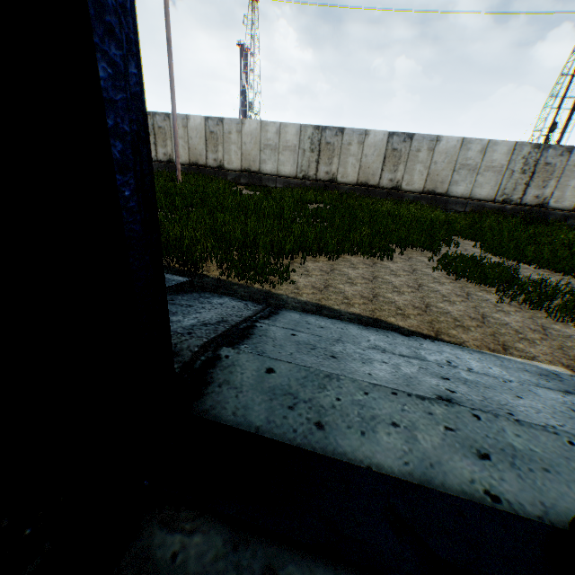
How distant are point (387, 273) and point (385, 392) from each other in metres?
4.91

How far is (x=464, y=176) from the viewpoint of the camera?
15422 millimetres

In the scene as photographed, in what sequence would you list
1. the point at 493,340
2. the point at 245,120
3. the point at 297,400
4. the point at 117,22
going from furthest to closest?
1. the point at 245,120
2. the point at 493,340
3. the point at 297,400
4. the point at 117,22

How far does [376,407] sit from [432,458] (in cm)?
51

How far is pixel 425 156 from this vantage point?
15.5m

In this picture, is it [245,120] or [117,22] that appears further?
[245,120]

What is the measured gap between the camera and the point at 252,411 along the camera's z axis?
2256 mm

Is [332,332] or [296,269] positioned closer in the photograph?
[332,332]

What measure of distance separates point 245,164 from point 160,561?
62.9 feet

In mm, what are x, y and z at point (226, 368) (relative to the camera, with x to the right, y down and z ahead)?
(-559, 749, 2648)

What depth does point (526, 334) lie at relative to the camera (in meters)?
5.01

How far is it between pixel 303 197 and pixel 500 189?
10562 mm

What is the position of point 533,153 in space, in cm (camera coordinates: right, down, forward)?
(1222, -668, 1430)

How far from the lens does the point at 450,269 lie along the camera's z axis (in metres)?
7.68

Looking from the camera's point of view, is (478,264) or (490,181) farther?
(490,181)

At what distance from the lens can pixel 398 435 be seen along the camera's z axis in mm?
2176

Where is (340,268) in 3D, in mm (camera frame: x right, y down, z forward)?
(1294, -476, 7078)

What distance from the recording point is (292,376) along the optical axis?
263cm

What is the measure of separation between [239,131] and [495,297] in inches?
652

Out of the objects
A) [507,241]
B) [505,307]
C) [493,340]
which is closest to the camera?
[493,340]

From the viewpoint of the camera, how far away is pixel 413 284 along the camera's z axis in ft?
21.6

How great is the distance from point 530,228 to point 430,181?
5.49m

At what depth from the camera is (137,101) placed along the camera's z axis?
112 cm
